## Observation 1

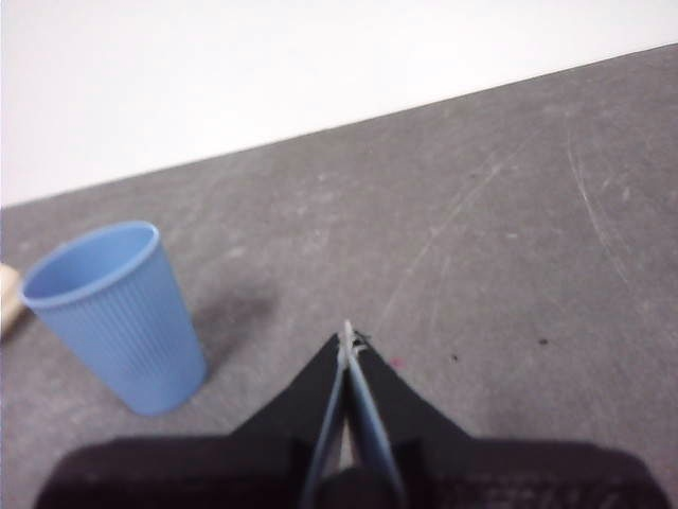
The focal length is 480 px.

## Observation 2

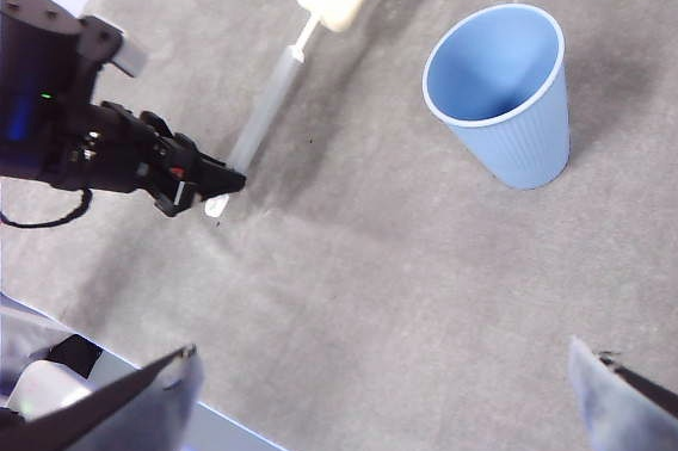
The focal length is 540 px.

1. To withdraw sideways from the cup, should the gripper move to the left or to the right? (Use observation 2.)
Left.
